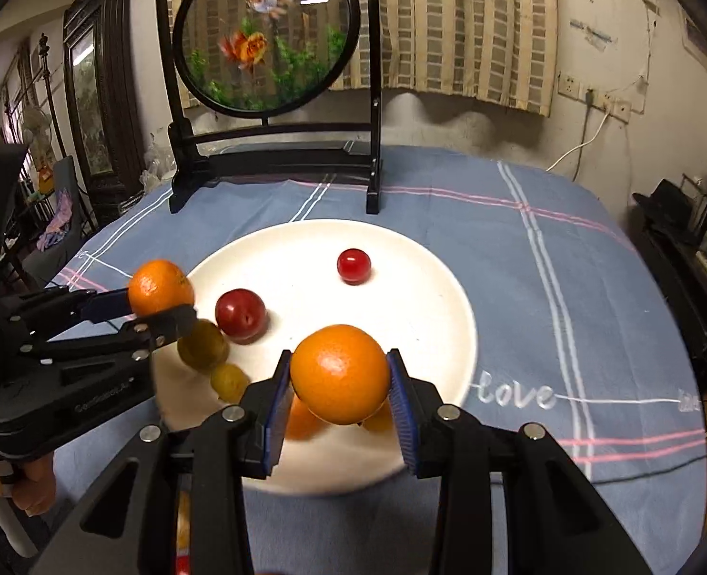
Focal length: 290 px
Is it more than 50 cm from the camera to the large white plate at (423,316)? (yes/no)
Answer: no
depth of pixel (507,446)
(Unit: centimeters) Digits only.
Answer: 6.5
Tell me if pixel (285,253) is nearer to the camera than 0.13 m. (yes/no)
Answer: no
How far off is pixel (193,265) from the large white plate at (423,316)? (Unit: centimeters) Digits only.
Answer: 25.4
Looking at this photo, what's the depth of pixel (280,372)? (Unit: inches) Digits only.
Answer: 4.0
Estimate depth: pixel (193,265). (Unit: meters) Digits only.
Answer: 0.300
